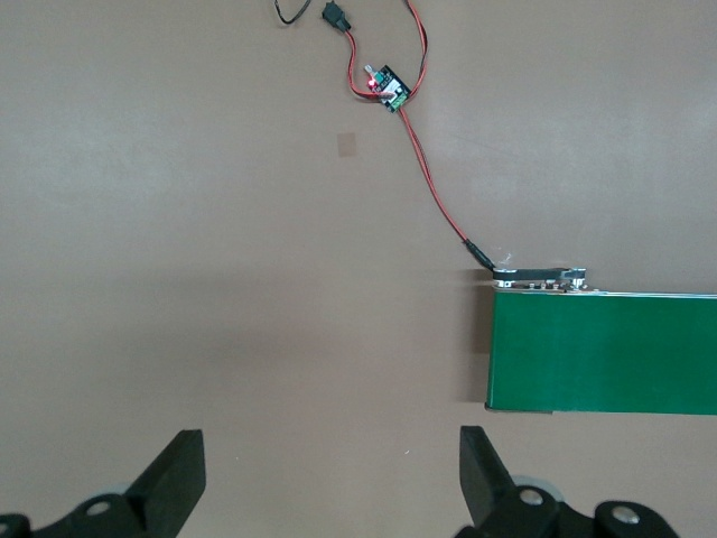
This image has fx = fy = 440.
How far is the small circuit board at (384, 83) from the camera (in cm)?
56.7
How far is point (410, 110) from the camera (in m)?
0.556
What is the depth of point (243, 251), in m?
0.589
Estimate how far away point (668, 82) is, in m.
0.541
